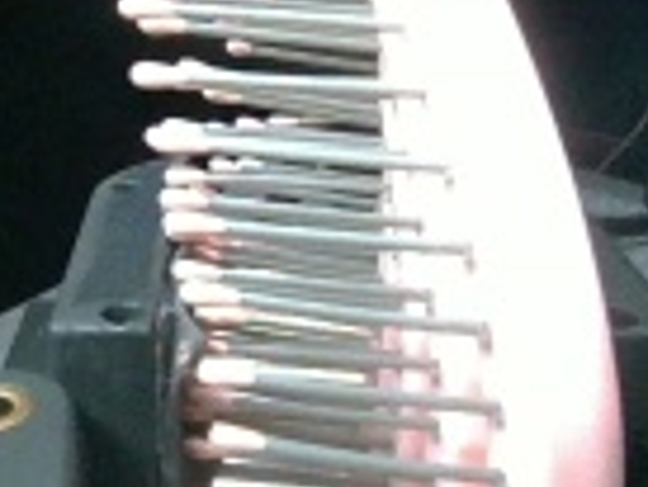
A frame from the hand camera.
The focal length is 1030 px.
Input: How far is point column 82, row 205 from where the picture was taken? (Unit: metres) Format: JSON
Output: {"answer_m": 1.43}
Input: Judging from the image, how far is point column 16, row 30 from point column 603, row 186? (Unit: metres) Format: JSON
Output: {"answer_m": 0.99}
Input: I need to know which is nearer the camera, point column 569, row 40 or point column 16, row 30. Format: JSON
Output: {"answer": "point column 16, row 30"}
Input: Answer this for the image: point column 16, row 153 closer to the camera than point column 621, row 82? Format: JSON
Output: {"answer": true}
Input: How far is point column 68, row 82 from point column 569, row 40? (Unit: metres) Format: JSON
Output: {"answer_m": 0.77}
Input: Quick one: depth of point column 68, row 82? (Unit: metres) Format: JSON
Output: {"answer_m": 1.33}
